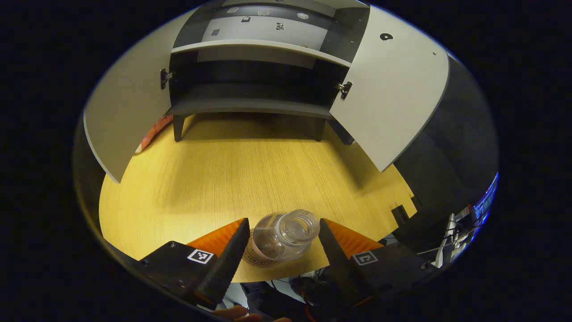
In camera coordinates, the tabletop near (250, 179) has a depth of 317 millimeters.
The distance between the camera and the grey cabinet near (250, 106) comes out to 305 millimeters.
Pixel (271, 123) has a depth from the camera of 482 millimeters.
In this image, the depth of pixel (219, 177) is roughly 298 millimeters.
